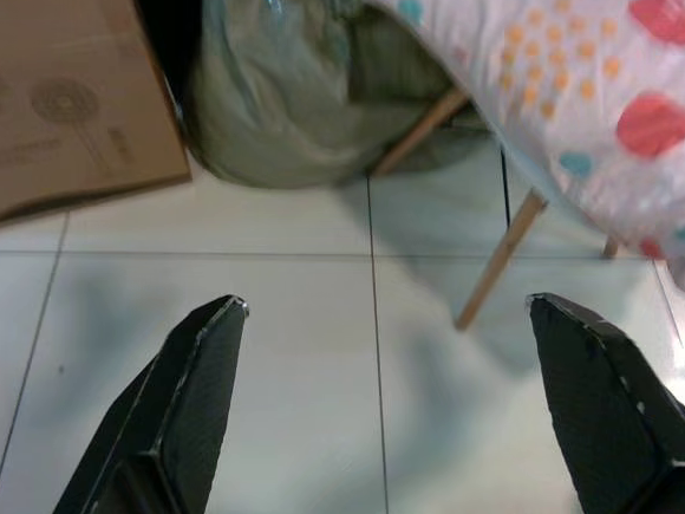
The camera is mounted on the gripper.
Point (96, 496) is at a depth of 61 millimetres.
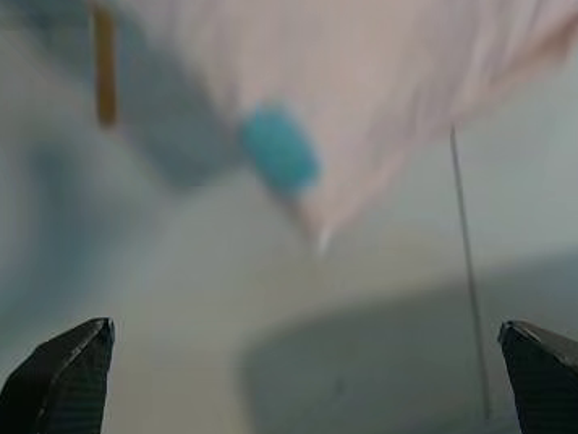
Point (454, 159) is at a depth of 829 millimetres.
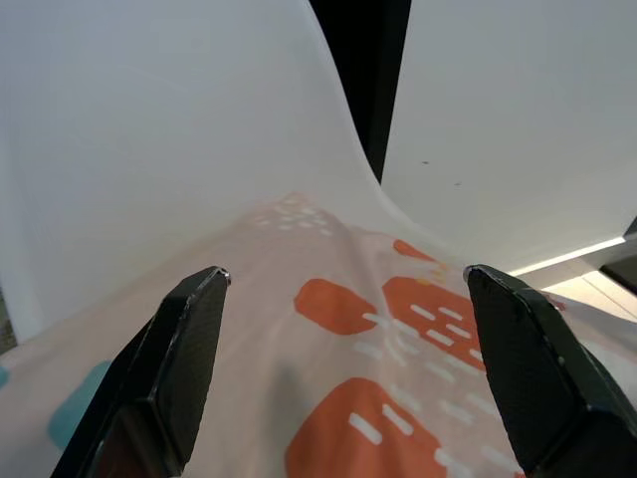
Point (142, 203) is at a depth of 352 millimetres.
